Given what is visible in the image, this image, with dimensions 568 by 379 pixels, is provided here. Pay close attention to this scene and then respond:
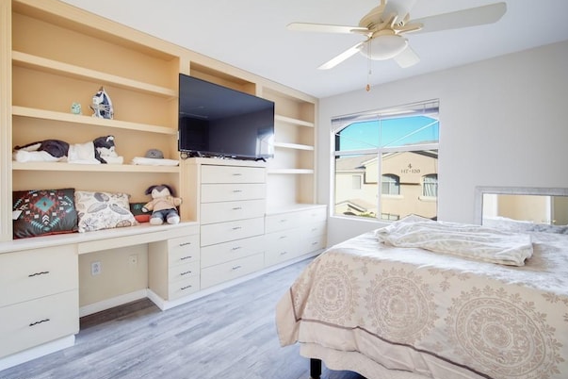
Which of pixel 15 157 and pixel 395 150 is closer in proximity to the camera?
pixel 15 157

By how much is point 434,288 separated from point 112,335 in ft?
7.42

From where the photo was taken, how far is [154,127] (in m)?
2.55

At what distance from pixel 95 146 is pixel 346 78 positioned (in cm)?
287

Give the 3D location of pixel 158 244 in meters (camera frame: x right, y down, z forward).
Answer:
(-1.19, 0.52, 2.53)

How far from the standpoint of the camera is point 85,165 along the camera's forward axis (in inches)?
84.0

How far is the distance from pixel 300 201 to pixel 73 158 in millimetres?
3167

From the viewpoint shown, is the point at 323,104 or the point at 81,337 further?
the point at 323,104

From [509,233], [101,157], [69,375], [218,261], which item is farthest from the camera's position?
[218,261]

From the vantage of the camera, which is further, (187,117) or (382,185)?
(382,185)

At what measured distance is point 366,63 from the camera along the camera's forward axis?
9.73 feet

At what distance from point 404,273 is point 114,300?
2564 mm

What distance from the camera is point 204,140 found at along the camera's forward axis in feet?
8.99

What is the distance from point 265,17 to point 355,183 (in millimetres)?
2684

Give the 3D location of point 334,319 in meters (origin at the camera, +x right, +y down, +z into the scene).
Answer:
(0.28, 0.71, 1.46)

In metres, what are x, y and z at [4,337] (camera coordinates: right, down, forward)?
(-1.74, 0.92, 1.65)

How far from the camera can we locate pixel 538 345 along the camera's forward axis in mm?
961

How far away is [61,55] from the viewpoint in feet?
7.29

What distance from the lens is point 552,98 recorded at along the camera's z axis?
2576 mm

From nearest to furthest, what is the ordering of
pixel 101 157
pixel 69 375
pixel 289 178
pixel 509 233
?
pixel 69 375 < pixel 509 233 < pixel 101 157 < pixel 289 178

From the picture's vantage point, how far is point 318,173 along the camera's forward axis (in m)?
4.38

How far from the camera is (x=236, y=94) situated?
119 inches

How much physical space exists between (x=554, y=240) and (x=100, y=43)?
3909 mm
